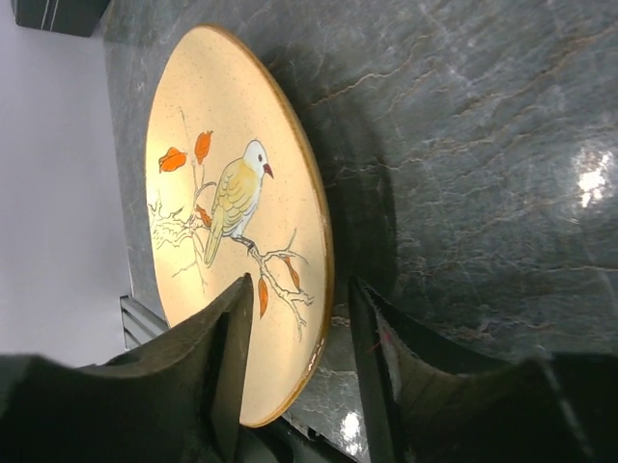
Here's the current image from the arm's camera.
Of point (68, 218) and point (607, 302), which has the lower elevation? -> Of point (68, 218) and point (607, 302), point (607, 302) is lower.
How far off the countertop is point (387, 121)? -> Relative to the countertop, the height of point (387, 121) is 0.0 in.
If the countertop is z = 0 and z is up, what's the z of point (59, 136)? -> Measured up from the countertop, point (59, 136) is at 1.9 in.
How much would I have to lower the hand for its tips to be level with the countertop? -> To bring its tips level with the countertop, the hand must descend 0.8 in.
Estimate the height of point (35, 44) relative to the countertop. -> Relative to the countertop, the height of point (35, 44) is 2.4 in.
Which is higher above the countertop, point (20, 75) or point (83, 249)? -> Of point (20, 75) and point (83, 249), point (20, 75) is higher.
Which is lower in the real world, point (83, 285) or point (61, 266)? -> The one that's lower is point (83, 285).
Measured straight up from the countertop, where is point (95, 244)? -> Relative to the countertop, the height of point (95, 244) is 0.9 in.
